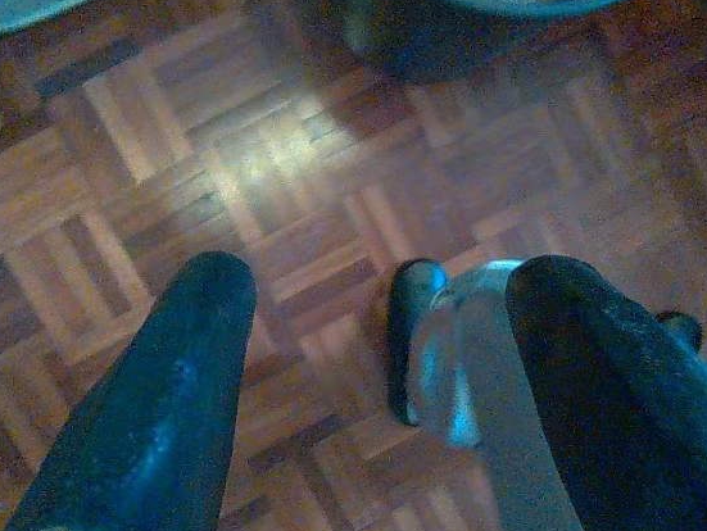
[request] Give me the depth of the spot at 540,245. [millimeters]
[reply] About 622mm
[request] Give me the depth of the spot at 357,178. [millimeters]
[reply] About 603mm
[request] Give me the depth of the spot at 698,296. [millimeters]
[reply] About 645mm
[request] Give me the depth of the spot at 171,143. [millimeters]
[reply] About 581mm
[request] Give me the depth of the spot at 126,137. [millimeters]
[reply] About 577mm
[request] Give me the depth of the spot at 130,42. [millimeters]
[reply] About 563mm
